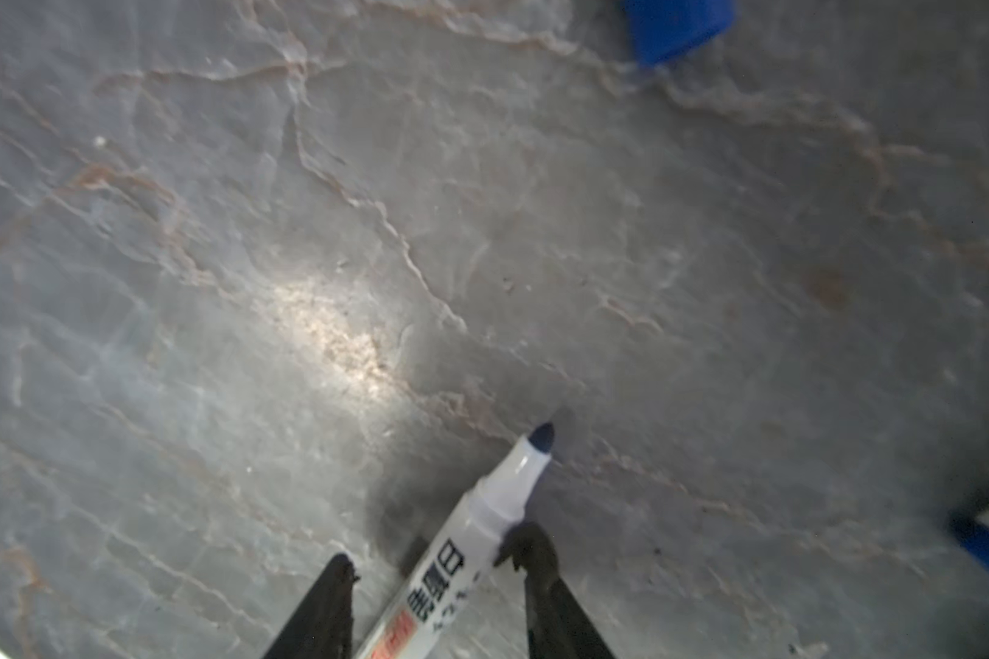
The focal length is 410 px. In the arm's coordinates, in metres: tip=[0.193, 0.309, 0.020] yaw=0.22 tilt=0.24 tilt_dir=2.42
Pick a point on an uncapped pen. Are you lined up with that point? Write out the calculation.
Uncapped pen: pixel (504, 491)
Spot straight below the gripper: (433, 574)
Error right in the picture ≈ 0.016 m
Error up in the picture ≈ 0.020 m
Picture right, in the arm's axes = (cos(yaw), sin(yaw)) = (cos(0.22), sin(0.22)) = (0.976, 0.218)
Picture up, in the arm's axes = (-sin(yaw), cos(yaw)) = (-0.218, 0.976)
Move = error right * picture right + error up * picture up = 0.016 * (0.976, 0.218) + 0.020 * (-0.218, 0.976) = (0.011, 0.023) m
Target = tip + move = (0.193, 0.309) + (0.011, 0.023) = (0.204, 0.332) m
Distance to move = sqrt(0.011^2 + 0.023^2) = 0.025 m
Lined up (within 0.02 m)? 0.025 >= 0.02, so no
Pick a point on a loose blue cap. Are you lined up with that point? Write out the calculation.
Loose blue cap: pixel (675, 20)
Spot straight below the gripper: (433, 574)
Error right in the picture ≈ 0.036 m
Error up in the picture ≈ 0.101 m
Picture right, in the arm's axes = (cos(yaw), sin(yaw)) = (cos(0.22), sin(0.22)) = (0.976, 0.218)
Picture up, in the arm's axes = (-sin(yaw), cos(yaw)) = (-0.218, 0.976)
Move = error right * picture right + error up * picture up = 0.036 * (0.976, 0.218) + 0.101 * (-0.218, 0.976) = (0.013, 0.106) m
Target = tip + move = (0.193, 0.309) + (0.013, 0.106) = (0.206, 0.415) m
Distance to move = sqrt(0.013^2 + 0.106^2) = 0.107 m
Lined up (within 0.02 m)? 0.107 >= 0.02, so no
